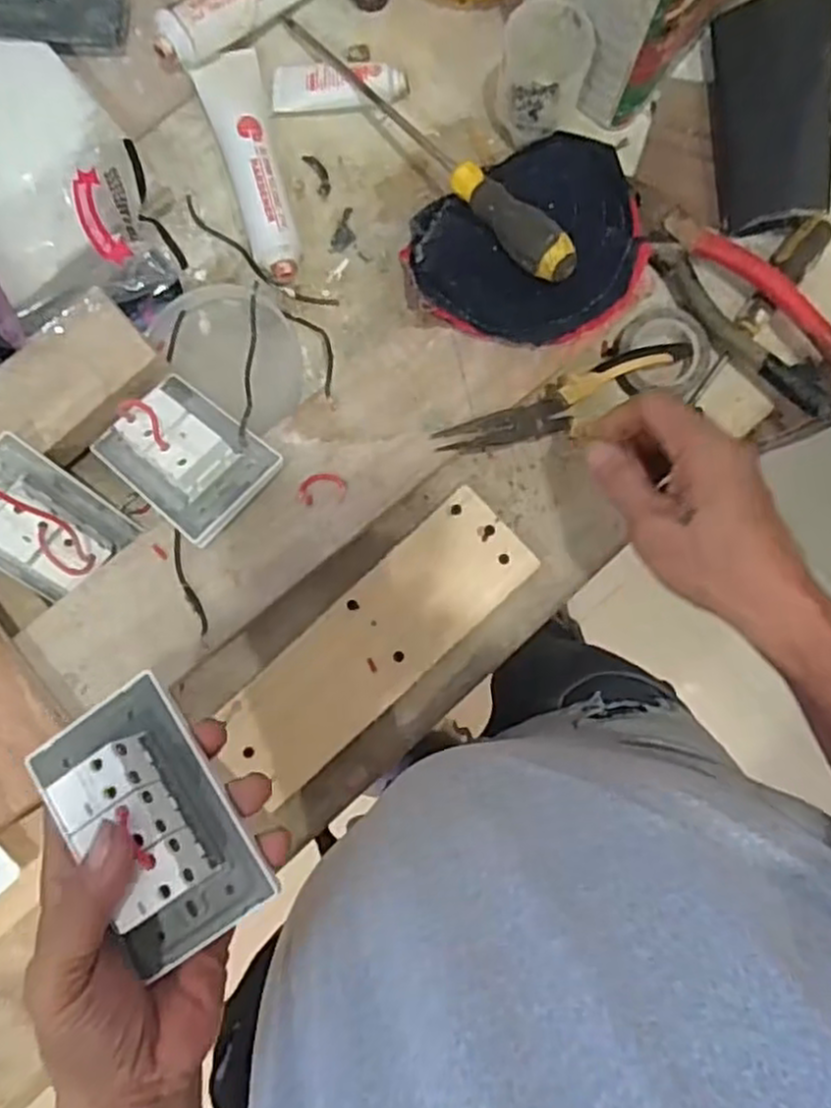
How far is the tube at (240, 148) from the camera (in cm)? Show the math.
Endpoints: (220, 57), (294, 278)
Actual span ≈ 16.7 cm
Span in the image = √((294 - 220)² + (278 - 57)²) = 233 px
Focal length ≈ 750 px
Depth = focal length · actual span / span in the image = 750 · 16.7 / 233 = 53.8 cm
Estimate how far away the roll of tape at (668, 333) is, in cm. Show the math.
Endpoints: (611, 346), (711, 346)
Actual span ≈ 7.1 cm
Span in the image = 711 - 611 = 100 px
Depth = focal length · actual span / span in the image = 750 · 7.1 / 100 = 53.2 cm
